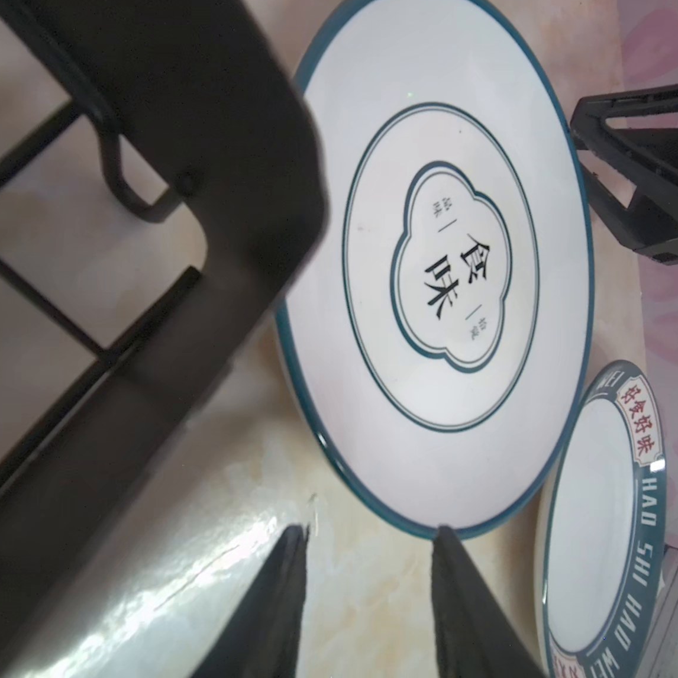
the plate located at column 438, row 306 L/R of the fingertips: right
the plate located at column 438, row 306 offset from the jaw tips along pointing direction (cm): 9.3
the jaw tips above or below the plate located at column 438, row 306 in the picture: below
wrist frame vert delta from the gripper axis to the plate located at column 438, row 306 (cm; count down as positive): -1.6
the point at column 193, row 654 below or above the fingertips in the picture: below
